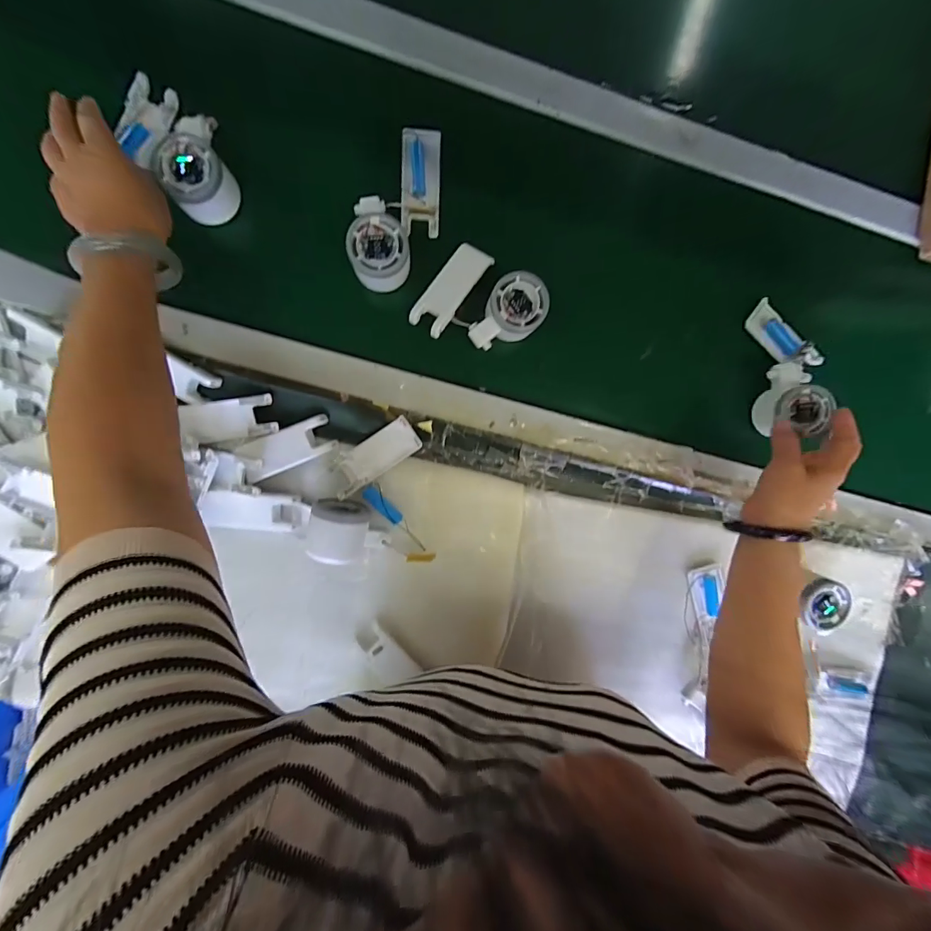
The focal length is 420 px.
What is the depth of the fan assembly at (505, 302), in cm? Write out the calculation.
Edge pixels: (431, 282), (535, 329)
Physical span ≈ 12.0 cm
Span in the image = √((535 - 431)² + (329 - 282)²) = 114 px
Depth = focal length · physical span / span in the image = 420 · 12.0 / 114 = 44.2 cm
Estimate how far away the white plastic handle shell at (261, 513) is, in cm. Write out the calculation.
Edge pixels: (199, 508), (309, 515)
Physical span ≈ 11.7 cm
Span in the image = √((309 - 199)² + (515 - 508)²) = 110 px
Depth = focal length · physical span / span in the image = 420 · 11.7 / 110 = 44.7 cm
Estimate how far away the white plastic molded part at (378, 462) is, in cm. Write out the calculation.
Edge pixels: (337, 496), (421, 440)
Physical span ≈ 10.9 cm
Span in the image = √((421 - 337)² + (496 - 440)²) = 101 px
Depth = focal length · physical span / span in the image = 420 · 10.9 / 101 = 45.3 cm
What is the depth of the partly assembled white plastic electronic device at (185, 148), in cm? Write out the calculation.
Edge pixels: (127, 92), (239, 209)
Physical span ≈ 15.8 cm
Span in the image = √((239 - 127)² + (209 - 92)²) = 162 px
Depth = focal length · physical span / span in the image = 420 · 15.8 / 162 = 41.0 cm
